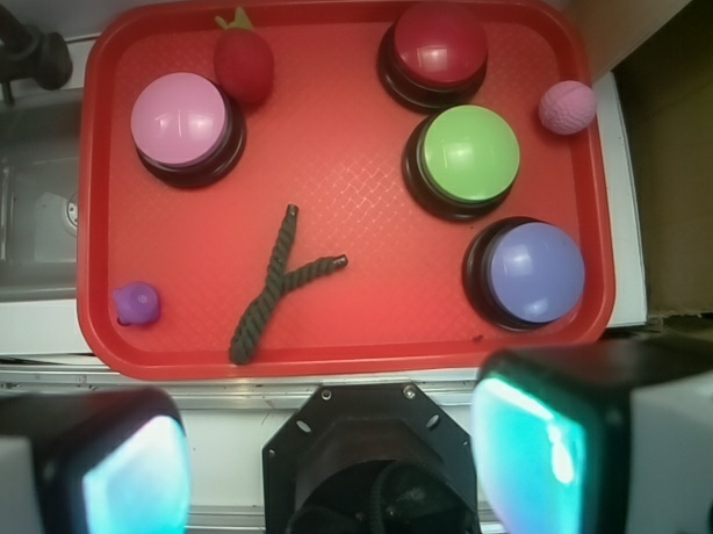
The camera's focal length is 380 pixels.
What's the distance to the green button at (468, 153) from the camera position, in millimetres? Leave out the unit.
262
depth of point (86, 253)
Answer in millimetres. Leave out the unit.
262
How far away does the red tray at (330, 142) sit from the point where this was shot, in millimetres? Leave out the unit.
297
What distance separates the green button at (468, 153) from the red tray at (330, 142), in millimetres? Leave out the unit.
104
